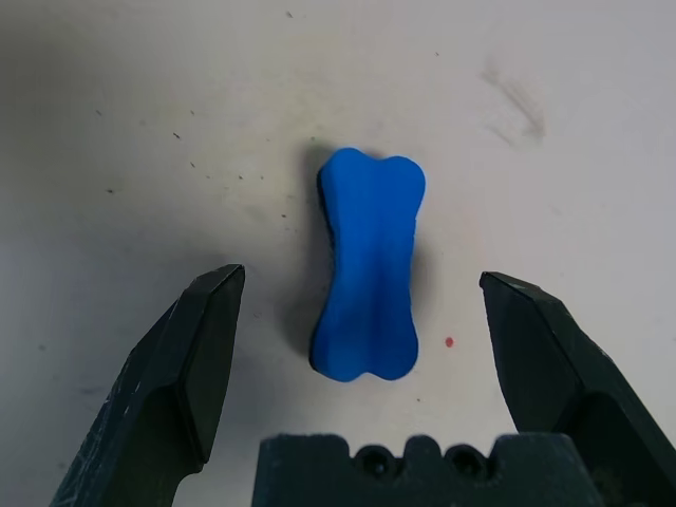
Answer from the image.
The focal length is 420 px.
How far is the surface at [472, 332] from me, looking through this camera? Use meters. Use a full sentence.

Measured from the camera, the surface at [472, 332] is 0.141 meters away.

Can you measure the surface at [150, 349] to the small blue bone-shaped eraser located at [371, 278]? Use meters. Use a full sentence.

The distance of the surface at [150, 349] from the small blue bone-shaped eraser located at [371, 278] is about 0.065 meters.

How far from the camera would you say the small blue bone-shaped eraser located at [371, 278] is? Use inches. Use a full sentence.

Relative to the camera, the small blue bone-shaped eraser located at [371, 278] sits at a depth of 4.9 inches.

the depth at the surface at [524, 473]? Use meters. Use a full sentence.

The surface at [524, 473] appears at a camera distance of 0.059 meters.

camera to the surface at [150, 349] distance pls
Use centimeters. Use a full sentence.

The surface at [150, 349] appears at a camera distance of 8.2 centimeters.

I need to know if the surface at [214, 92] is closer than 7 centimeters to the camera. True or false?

False

